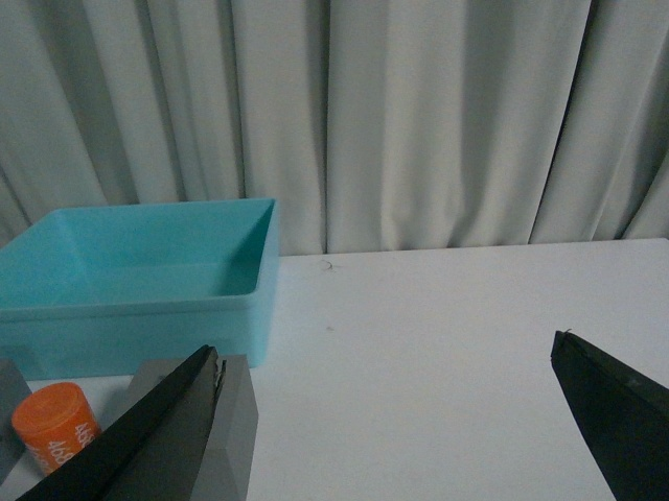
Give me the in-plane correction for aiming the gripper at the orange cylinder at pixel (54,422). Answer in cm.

Left by 21.5 cm, down by 18.9 cm.

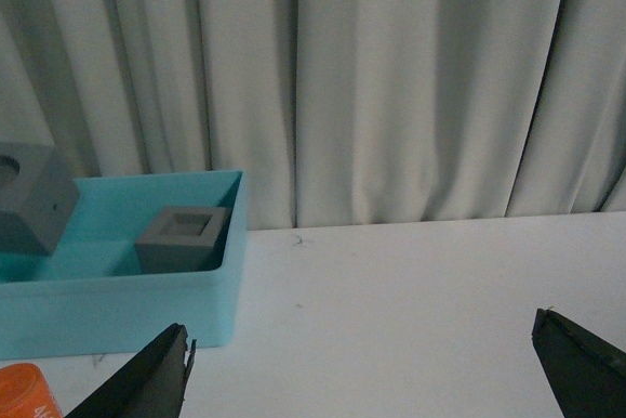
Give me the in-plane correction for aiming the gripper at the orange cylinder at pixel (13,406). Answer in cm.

Left by 21.6 cm, down by 18.8 cm.

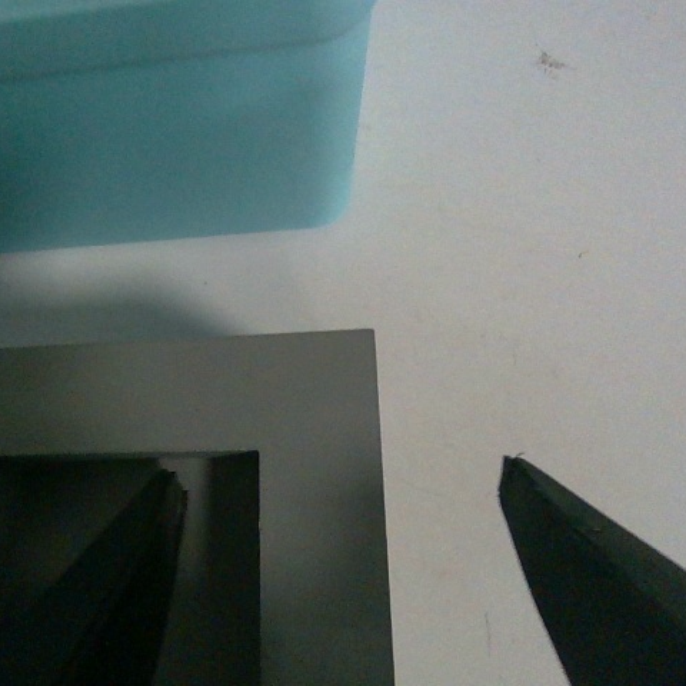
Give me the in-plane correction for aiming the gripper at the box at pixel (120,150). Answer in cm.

Left by 4.4 cm, up by 4.3 cm.

